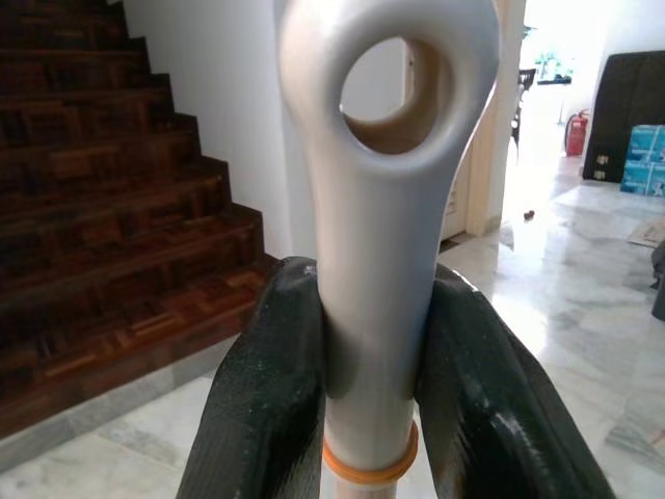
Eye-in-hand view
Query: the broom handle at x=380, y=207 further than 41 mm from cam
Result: Yep.
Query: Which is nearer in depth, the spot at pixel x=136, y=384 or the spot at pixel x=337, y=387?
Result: The spot at pixel x=337, y=387.
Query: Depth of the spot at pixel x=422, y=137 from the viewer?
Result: 65 mm.
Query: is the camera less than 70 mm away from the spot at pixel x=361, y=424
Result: Nope.
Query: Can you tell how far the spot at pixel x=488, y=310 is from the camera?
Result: 70 mm.
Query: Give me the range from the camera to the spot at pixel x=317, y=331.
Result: 69 mm.
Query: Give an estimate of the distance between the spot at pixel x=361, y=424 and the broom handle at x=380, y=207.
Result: 50 mm.
